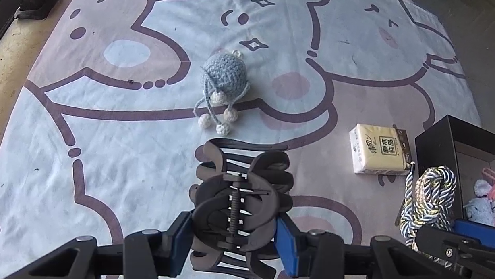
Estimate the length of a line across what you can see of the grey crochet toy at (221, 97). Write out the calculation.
Physical size: about 7.9 cm
Endpoints: (215, 126), (231, 53)
Size in pixels = sqrt((231 - 215)^2 + (126 - 53)^2) = 75 px
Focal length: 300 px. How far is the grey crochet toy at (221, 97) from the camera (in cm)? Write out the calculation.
Depth = focal length * physical size / size in pixels = 300 * 7.9 / 75 = 31.6 cm
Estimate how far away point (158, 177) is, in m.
0.296
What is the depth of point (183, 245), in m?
0.115
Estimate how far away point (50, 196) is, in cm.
27.3
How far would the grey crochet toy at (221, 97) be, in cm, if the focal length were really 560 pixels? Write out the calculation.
Depth = focal length * physical size / size in pixels = 560 * 7.9 / 75 = 59.0 cm
